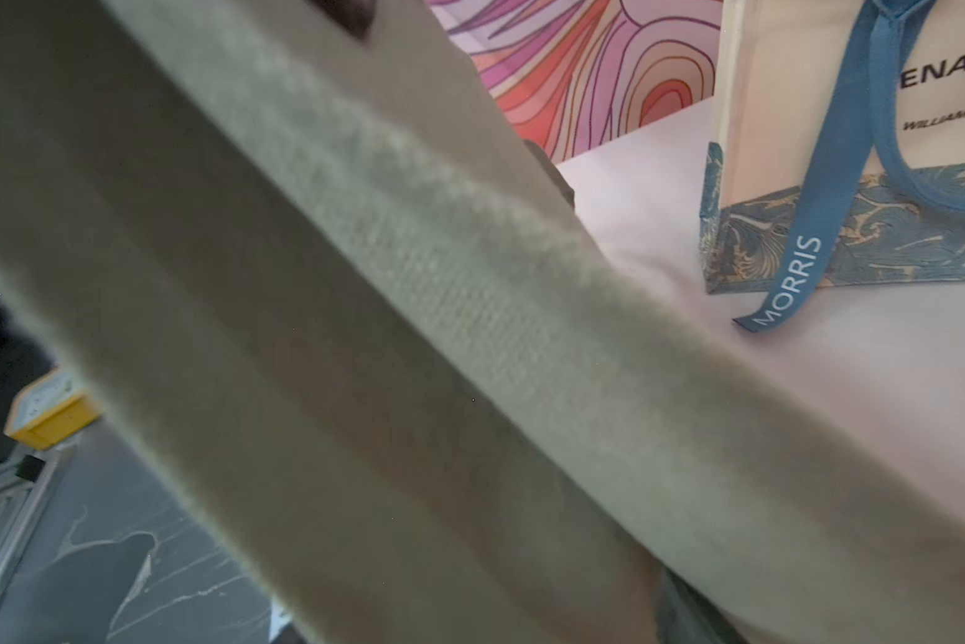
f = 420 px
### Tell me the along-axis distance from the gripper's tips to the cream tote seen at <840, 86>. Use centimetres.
28.9 cm

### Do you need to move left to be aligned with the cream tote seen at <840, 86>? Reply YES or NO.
NO

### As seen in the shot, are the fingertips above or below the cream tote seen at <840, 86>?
below

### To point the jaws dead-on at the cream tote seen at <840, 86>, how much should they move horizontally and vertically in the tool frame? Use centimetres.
23.3 cm right; 11.9 cm up

